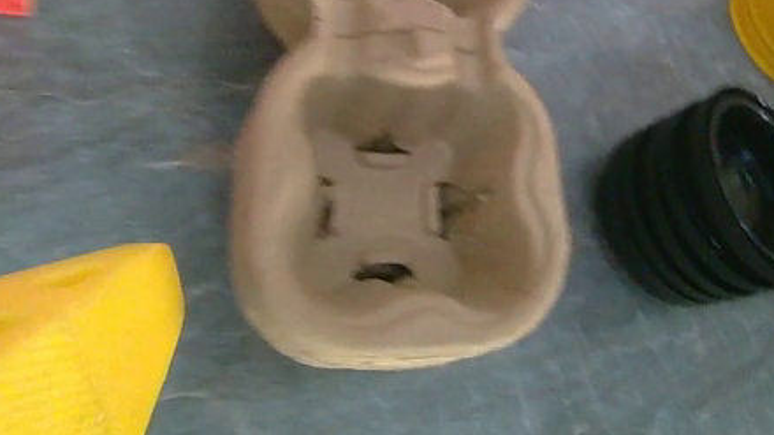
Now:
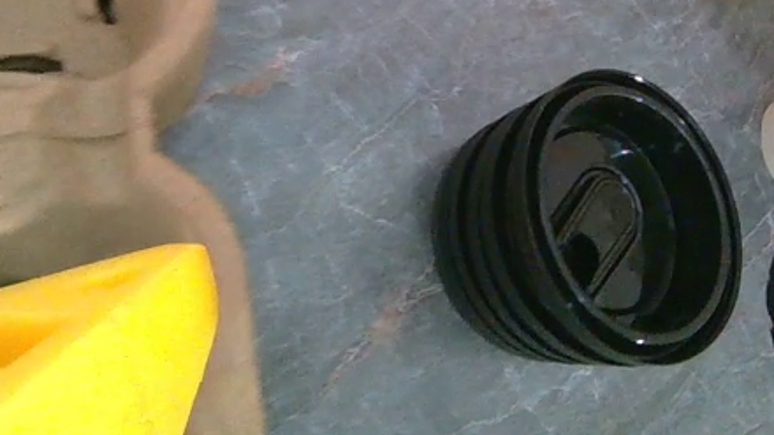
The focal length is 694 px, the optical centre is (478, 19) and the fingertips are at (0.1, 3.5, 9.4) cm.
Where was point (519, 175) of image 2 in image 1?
[695, 140]
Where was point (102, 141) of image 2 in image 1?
[467, 54]
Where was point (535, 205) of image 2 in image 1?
[710, 158]
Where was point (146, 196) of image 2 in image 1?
[499, 89]
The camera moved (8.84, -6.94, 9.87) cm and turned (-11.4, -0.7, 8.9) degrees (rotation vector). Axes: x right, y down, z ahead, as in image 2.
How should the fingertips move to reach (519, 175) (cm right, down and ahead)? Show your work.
Match in image 1: (695, 140)
Lens distortion: small
Without the rotation = (695, 140) rotated by (11.4, 0.7, -8.9) degrees = (708, -34)
Shift in y = -34 - 175 = -209 px
Pixels from centre = -34 - 19 = -53 px
Depth = (focal length * move down - pixels from centre * move ahead) / shift = (694 * (-6.94) - (-53) * 9.87) / (-209) = (-4816.36 - (-523.11)) / (-209) = -4293.25 / (-209) = 20.5 cm
Right of the camera = (x - centre x) * depth / focal length = (519 - 478) * 20.5 / 694 = 1.2 cm
Down from the camera = (y - centre y) * depth / focal length = (175 - 19) * 20.5 / 694 = 4.6 cm
Offset = (right, down, depth) - fingertips = (1.2, 4.6, 20.5) - (0.1, 3.5, 9.4) = (1.1, 1.1, 11.1) cm
Between the fingers? no
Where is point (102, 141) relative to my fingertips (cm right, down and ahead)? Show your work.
Match in image 1: (467, 54)
Lens distortion: small
Without the rotation = (467, 54) rotated by (11.4, 0.7, -8.9) degrees = (470, -84)
Shift in x = 470 - 102 = 368 px
Pixels from centre = 470 - 478 = -8 px
Depth = (focal length * move right - pixels from centre * move ahead) / shift = (694 * 8.84 - (-8) * 9.87) / 368 = (6134.96 - (-78.96)) / 368 = 6213.92 / 368 = 16.9 cm
Right of the camera = (x - centre x) * depth / focal length = (102 - 478) * 16.9 / 694 = -9.2 cm
Down from the camera = (y - centre y) * depth / focal length = (141 - 19) * 16.9 / 694 = 3.0 cm
Offset = (right, down, depth) - fingertips = (-9.2, 3.0, 16.9) - (0.1, 3.5, 9.4) = (-9.3, -0.5, 7.5) cm
Between the fingers? no
